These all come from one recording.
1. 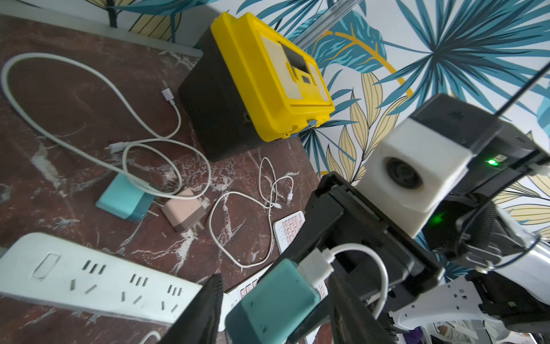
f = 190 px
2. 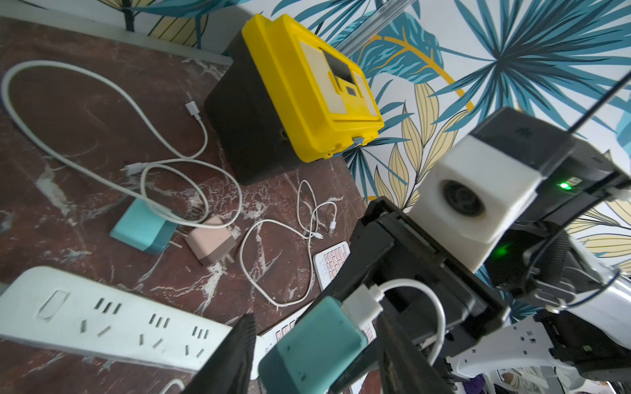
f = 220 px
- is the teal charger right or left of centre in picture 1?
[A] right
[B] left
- [B] left
